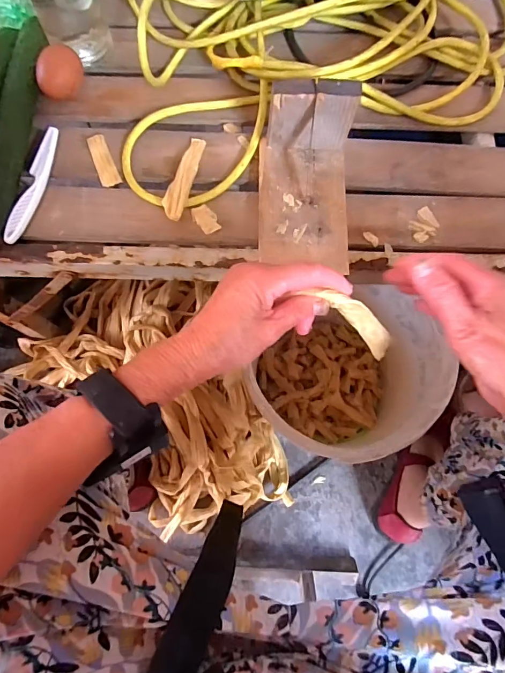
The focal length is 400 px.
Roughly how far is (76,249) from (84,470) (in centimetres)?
23.6

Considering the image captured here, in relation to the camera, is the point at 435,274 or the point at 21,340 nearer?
the point at 435,274

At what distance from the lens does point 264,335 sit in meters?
0.281

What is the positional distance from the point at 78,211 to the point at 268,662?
0.427 metres

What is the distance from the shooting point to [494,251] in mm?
404

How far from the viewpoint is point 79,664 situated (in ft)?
0.872

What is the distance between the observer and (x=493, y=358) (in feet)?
0.836

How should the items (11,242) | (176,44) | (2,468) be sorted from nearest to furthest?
(2,468) → (11,242) → (176,44)

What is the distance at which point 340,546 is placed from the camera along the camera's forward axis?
2.152ft

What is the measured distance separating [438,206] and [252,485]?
47.9cm

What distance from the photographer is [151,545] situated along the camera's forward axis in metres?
0.305

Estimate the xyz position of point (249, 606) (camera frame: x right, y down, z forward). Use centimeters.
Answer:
(-0.3, 20.0, 29.6)

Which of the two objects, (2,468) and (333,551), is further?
(333,551)

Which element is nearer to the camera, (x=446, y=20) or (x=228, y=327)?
(x=228, y=327)

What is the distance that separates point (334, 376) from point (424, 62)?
0.439m

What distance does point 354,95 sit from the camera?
1.142ft

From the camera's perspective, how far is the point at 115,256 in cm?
39.7

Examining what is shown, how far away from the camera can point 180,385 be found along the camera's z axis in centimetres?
26.6

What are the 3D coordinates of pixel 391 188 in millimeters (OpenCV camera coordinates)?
(148, -159, 428)

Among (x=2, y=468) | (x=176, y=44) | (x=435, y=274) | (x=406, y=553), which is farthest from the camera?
(x=406, y=553)

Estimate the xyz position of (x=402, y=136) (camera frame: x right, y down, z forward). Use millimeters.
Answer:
(200, -265, 531)

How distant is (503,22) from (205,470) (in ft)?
2.360

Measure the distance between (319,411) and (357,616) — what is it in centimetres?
35.4
